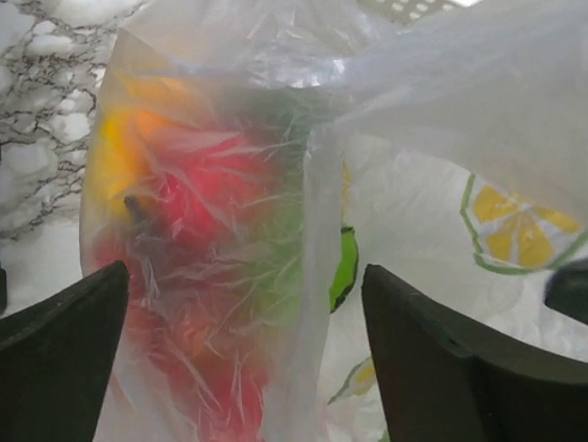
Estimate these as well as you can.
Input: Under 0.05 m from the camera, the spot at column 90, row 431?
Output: Nope
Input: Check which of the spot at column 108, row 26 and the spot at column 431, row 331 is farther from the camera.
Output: spot at column 108, row 26
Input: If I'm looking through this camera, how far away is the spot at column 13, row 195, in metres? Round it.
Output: 0.35
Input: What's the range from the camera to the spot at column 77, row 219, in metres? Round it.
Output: 0.36
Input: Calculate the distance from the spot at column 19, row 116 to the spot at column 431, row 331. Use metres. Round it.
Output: 0.37
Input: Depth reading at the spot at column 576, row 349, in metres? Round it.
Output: 0.38
